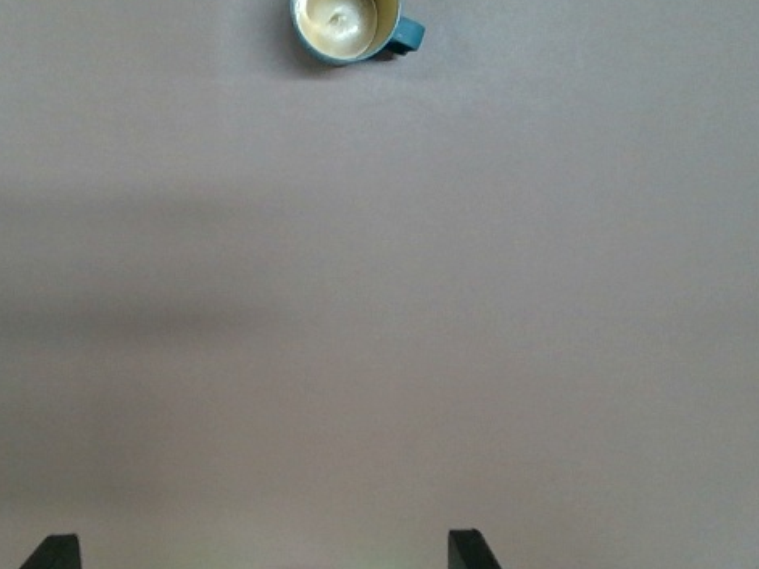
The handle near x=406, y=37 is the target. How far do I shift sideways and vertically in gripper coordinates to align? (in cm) right by 9.1; up by 23.6
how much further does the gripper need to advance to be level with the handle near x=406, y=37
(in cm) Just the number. 35.0
